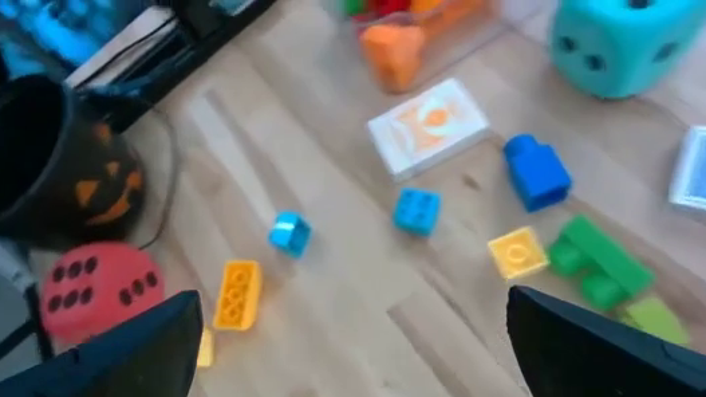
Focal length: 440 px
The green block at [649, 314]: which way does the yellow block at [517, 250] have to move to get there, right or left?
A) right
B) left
A

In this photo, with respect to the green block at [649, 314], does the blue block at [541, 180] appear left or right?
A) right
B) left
B

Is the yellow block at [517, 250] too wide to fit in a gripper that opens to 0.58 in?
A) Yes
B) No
A

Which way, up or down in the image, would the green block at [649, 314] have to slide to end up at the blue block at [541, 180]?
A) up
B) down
A

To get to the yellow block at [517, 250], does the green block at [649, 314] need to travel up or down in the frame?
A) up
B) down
A

